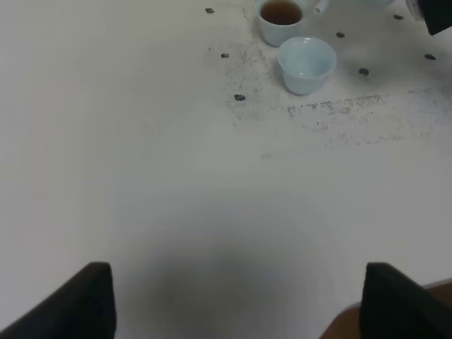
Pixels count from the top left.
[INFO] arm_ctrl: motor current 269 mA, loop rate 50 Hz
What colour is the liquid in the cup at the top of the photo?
The liquid is brown.
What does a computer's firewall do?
Filters network traffic
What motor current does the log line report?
The log line reports a motor current of 269 mA.
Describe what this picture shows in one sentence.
A pale, scuffed tabletop has small white cups near its top edge, one holding a brown liquid, with small dark spots around them and two dark gripper fingers at the bottom corners.
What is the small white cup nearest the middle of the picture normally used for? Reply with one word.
Drinking
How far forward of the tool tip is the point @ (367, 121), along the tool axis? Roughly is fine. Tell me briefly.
29 centimetres in the pointing direction.
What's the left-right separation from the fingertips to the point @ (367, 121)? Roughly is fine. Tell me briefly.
It comes to 13 centimetres right.
